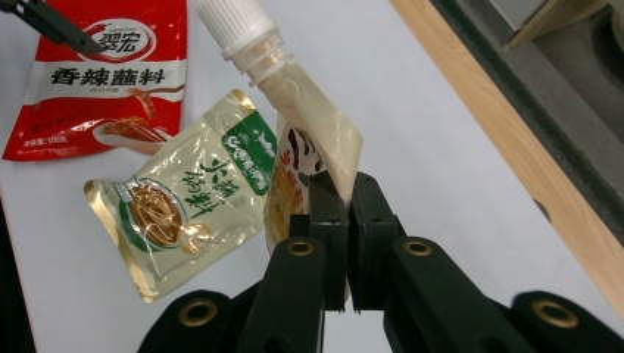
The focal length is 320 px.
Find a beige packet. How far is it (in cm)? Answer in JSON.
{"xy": [178, 215], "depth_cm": 28.8}
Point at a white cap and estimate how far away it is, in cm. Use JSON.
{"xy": [237, 21], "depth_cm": 8.6}
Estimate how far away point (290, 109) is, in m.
0.093
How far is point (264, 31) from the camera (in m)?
0.087
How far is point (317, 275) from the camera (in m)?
0.059
